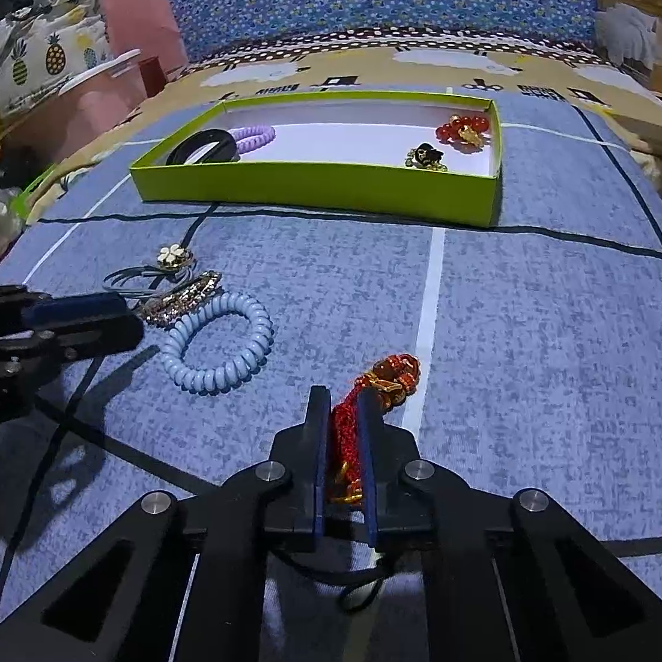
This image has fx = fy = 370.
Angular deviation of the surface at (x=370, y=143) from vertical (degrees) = 90
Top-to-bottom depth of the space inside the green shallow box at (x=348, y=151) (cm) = 3.0
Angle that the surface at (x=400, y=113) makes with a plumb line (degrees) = 18
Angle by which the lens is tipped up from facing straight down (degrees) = 38
